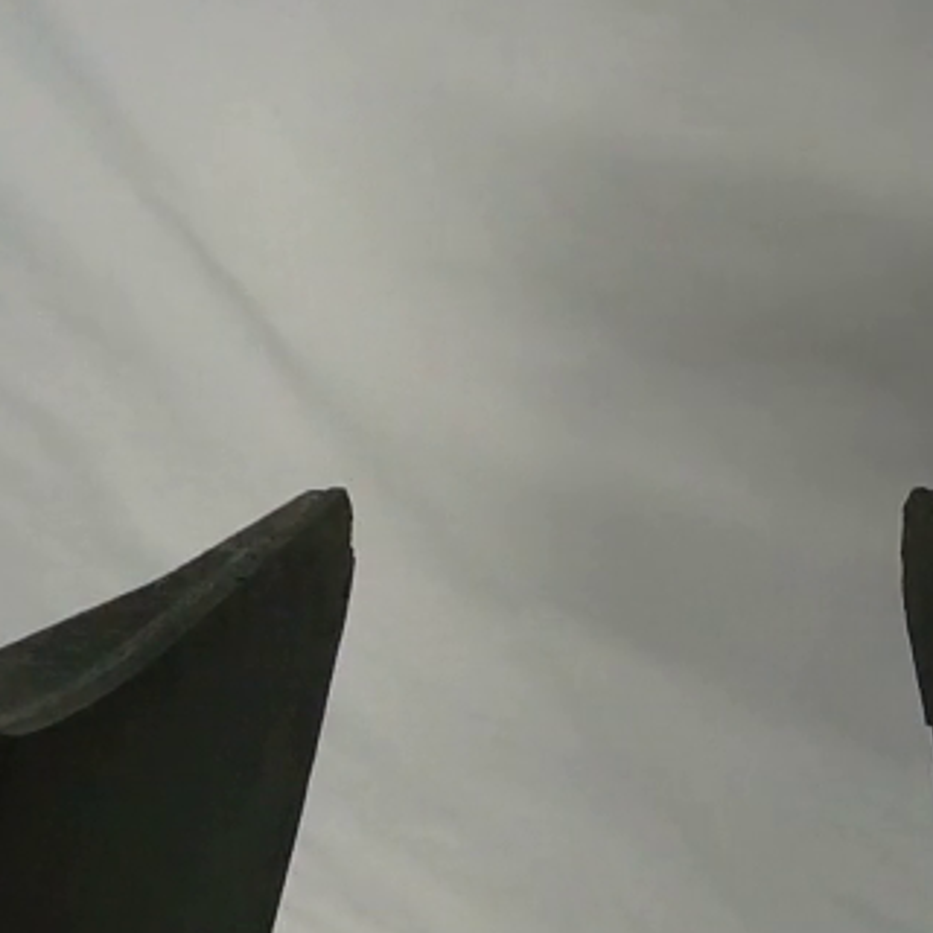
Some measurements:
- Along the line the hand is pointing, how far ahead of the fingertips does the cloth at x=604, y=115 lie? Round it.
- 0.07 metres
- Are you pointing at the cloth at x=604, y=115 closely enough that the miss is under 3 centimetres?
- yes
